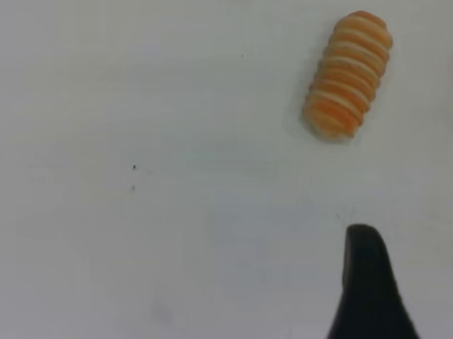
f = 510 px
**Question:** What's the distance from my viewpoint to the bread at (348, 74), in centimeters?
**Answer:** 49.1 cm.

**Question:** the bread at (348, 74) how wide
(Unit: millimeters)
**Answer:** 64 mm.

